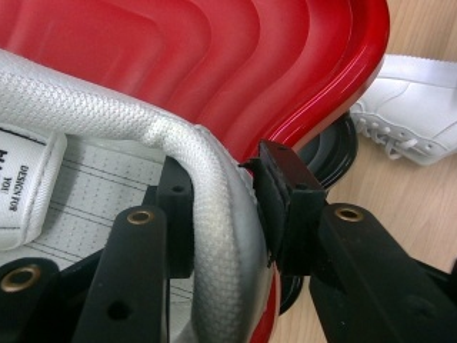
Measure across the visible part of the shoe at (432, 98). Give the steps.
Real span: about 12.5 cm
Endpoints: (426, 165), (436, 60)
Apparent span = sqrt((436 - 426)^2 + (165 - 60)^2) = 105 px
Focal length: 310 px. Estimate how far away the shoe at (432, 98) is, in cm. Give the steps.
Distance from the camera = focal length * real span / apparent span = 310 * 12.5 / 105 = 36.9 cm
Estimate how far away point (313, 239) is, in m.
0.08
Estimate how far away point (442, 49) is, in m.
0.43
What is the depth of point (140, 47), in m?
0.19
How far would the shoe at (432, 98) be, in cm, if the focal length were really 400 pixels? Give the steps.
Distance from the camera = focal length * real span / apparent span = 400 * 12.5 / 105 = 47.6 cm
